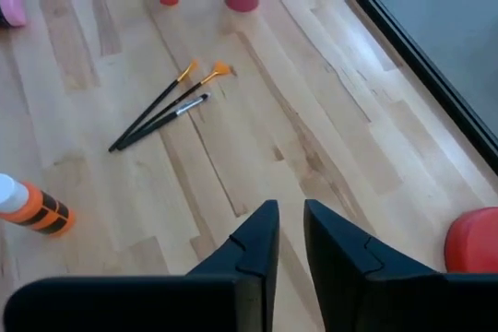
Which lateral direction should the end effector move to line up with the white cap at (0,193)?

left

Answer right or left: which side of the orange white-capped bottle is the gripper on in the image?

right

Does a forward move of 30 cm leave the gripper's fingertips short of the orange white-capped bottle? Write 1 for yes and 0 for no.

0

